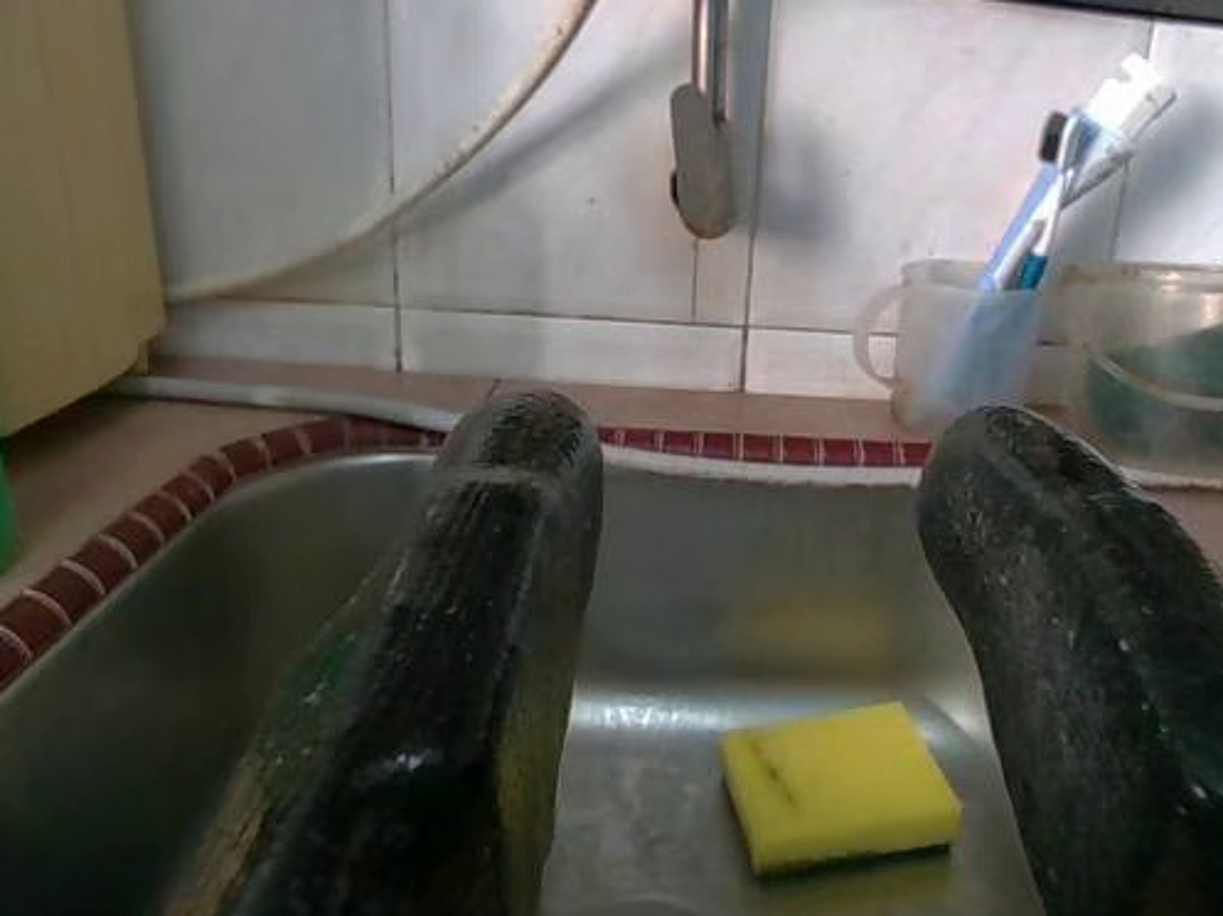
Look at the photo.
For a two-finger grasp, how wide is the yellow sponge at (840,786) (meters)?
around 0.068 m
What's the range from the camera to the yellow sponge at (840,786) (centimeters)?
around 44.3 cm
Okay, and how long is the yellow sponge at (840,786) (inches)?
around 3.8 in
